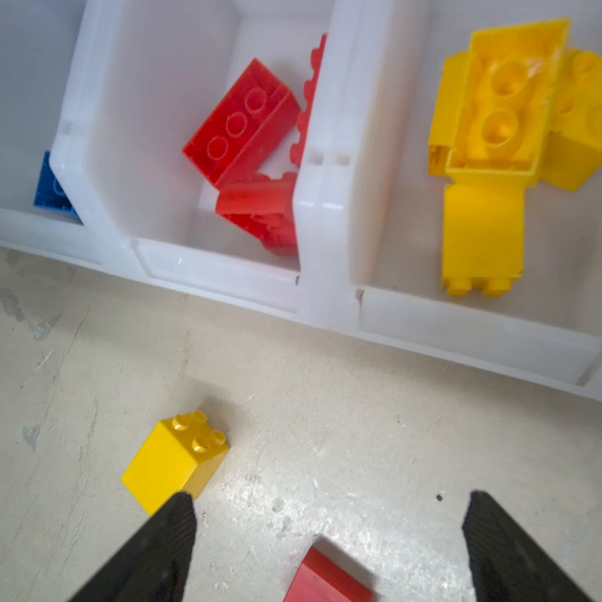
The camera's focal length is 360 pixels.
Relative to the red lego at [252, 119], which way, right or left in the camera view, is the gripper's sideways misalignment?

Right

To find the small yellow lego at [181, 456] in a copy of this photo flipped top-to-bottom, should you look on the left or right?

Left

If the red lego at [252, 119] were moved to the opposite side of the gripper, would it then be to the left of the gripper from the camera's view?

No

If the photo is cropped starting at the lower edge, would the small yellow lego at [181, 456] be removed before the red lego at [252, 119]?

Yes

